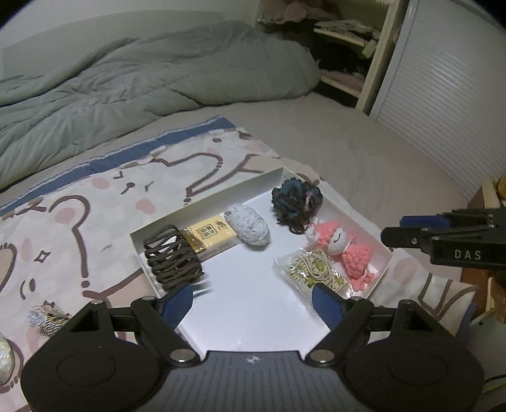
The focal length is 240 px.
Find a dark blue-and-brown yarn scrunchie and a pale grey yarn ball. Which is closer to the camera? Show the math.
Dark blue-and-brown yarn scrunchie: at (297, 203), depth ≈ 38.8 cm
Pale grey yarn ball: at (250, 228), depth ≈ 35.1 cm
Compare the depths: 35.1 < 38.8
Closer: pale grey yarn ball
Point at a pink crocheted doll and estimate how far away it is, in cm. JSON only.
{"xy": [345, 247], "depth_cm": 35.6}
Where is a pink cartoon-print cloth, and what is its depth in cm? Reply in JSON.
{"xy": [79, 222], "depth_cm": 34.3}
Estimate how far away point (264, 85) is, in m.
0.828
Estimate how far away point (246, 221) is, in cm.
35.7
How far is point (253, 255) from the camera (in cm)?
36.5
